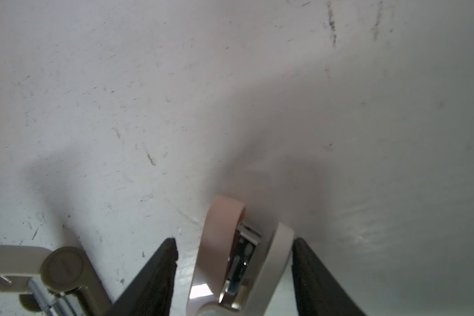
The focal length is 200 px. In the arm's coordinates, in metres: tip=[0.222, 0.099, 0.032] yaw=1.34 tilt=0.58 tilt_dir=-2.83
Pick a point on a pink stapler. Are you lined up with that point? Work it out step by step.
Pink stapler: pixel (211, 252)
Going straight down, the gripper lands at: (231, 248)
Offset right in the picture ≈ -0.009 m
Offset up in the picture ≈ -0.001 m
Picture right, in the arm's axes = (cos(yaw), sin(yaw)) = (cos(1.34), sin(1.34)) = (0.229, 0.973)
Picture up, in the arm's axes = (-sin(yaw), cos(yaw)) = (-0.973, 0.229)
Move = offset right × picture right + offset up × picture up = -0.009 × (0.229, 0.973) + (-0.001) × (-0.973, 0.229) = (-0.001, -0.009) m
Goal = tip + move = (0.222, 0.099) + (-0.001, -0.009) = (0.221, 0.090) m
Distance to move = √((-0.001)² + (-0.009)²) = 0.009 m
Lined up (within 0.02 m)? 0.009 < 0.02, so yes
